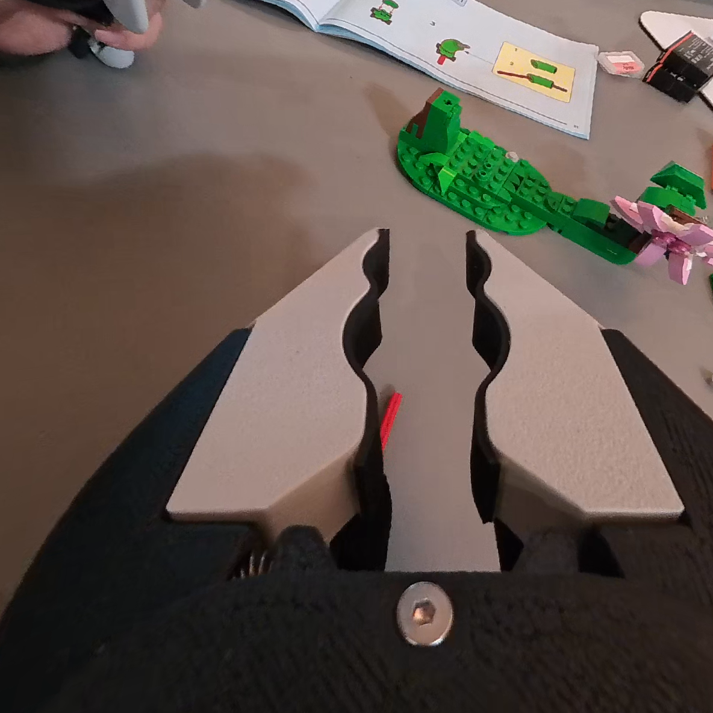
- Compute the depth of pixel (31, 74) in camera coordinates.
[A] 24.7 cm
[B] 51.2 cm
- [A]
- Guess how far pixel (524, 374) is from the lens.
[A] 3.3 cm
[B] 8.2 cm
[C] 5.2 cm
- [B]
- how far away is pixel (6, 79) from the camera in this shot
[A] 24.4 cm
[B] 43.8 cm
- [A]
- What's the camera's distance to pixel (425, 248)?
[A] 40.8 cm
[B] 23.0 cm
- [B]
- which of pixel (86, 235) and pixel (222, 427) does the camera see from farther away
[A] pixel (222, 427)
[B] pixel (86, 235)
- [B]
